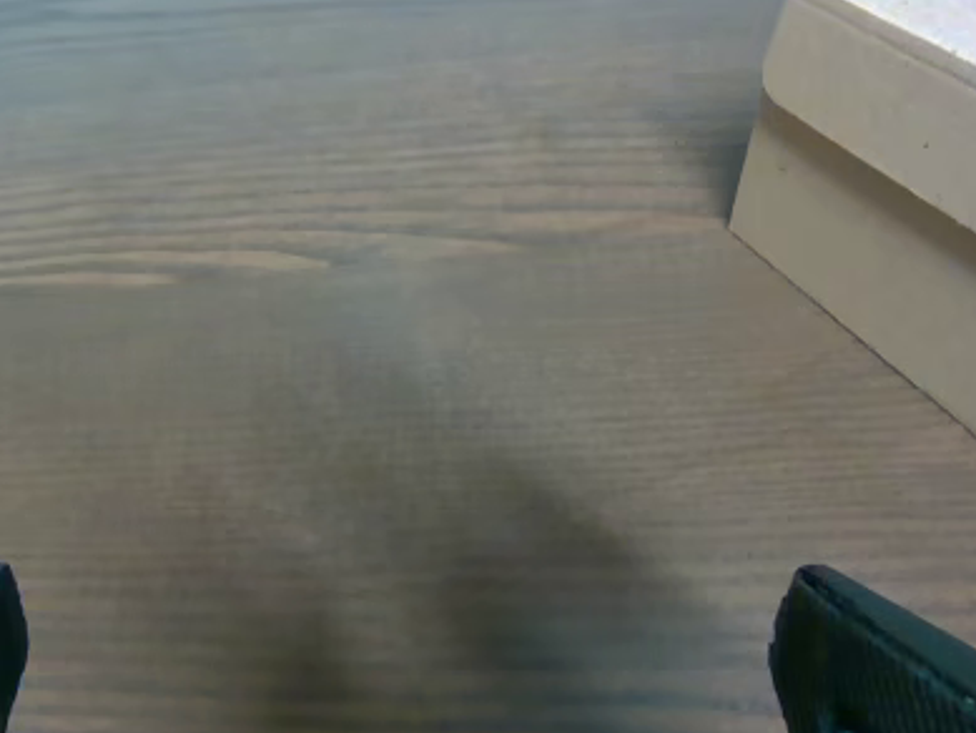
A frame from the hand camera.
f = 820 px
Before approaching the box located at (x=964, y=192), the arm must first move 14.8cm right and 1.0cm up.
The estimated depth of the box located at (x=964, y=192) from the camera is 20.8cm.
